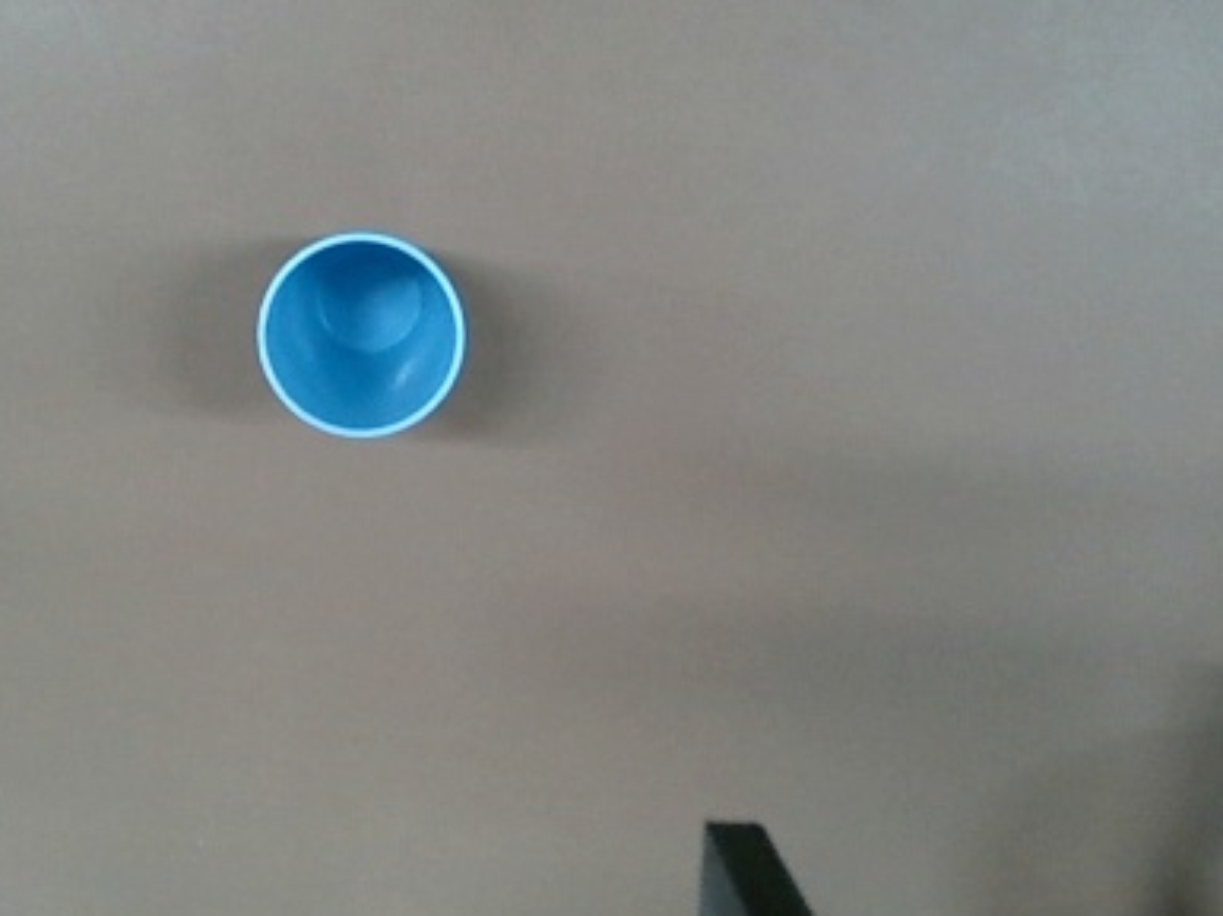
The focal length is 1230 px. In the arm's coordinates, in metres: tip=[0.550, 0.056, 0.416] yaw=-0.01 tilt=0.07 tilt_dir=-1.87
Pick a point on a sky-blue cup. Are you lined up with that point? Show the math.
Sky-blue cup: at (365, 321)
Where the gripper would land: (413, 399)
Gap right in the picture ≈ -0.024 m
Gap up in the picture ≈ 0.021 m
Picture right, in the arm's axes = (cos(yaw), sin(yaw)) = (cos(-0.01), sin(-0.01)) = (1.000, -0.010)
Picture up, in the arm's axes = (-sin(yaw), cos(yaw)) = (0.010, 1.000)
Move = gap right * picture right + gap up * picture up = -0.024 * (1.000, -0.010) + 0.021 * (0.010, 1.000) = (-0.024, 0.021) m
Target = tip + move = (0.550, 0.056) + (-0.024, 0.021) = (0.526, 0.077) m
Distance to move = sqrt((-0.024)^2 + 0.021^2) = 0.032 m
Lined up (within 0.02 m)? 0.032 >= 0.02, so no
